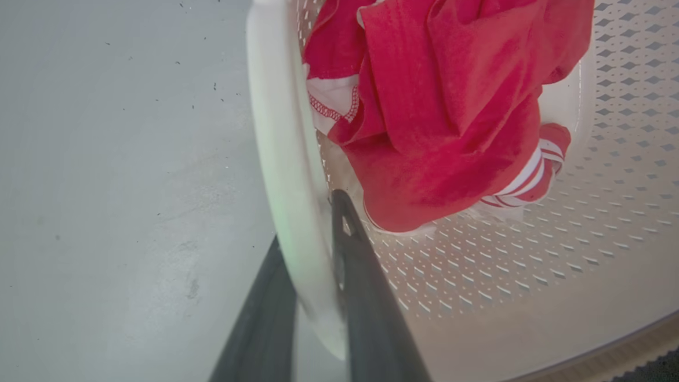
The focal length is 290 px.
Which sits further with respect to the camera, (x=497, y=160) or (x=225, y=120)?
(x=225, y=120)

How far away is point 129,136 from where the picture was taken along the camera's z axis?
235 mm

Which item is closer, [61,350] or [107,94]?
[107,94]

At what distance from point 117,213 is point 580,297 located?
372mm

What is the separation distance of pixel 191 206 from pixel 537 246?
299 millimetres

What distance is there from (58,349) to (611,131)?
2.010 ft

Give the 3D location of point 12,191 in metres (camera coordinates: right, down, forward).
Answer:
(-0.302, 0.001, 0.237)

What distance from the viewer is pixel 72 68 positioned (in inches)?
8.43

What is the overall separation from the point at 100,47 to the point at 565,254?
1.326 feet

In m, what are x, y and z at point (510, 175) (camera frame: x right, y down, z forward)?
(0.120, -0.011, 0.203)

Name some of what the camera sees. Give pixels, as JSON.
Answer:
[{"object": "handle", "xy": [279, 126]}]

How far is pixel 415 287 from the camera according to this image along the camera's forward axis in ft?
0.685

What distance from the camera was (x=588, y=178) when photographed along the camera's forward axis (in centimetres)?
27.3

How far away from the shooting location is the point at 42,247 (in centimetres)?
25.4

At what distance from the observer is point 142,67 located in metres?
0.221

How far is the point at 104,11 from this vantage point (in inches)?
8.06

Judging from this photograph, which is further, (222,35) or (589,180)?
(589,180)

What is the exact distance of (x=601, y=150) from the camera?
27.7cm
